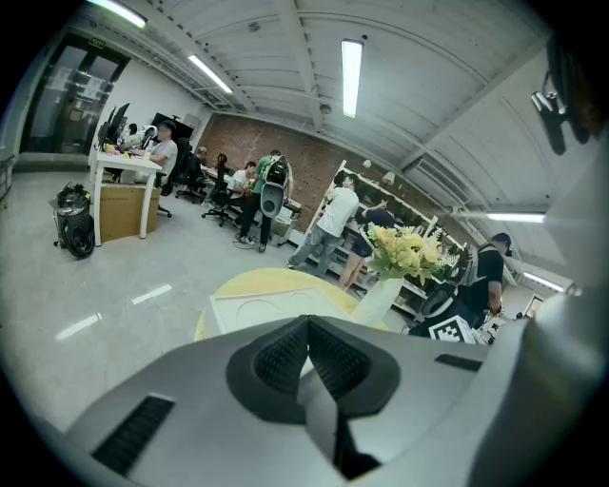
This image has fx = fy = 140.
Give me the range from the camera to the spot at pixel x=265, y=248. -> Estimated at 232.6 cm.
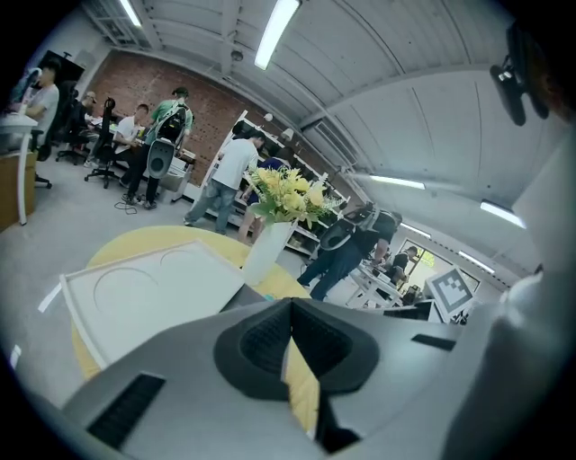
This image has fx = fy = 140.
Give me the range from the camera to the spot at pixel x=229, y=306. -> Estimated at 23.8 cm.
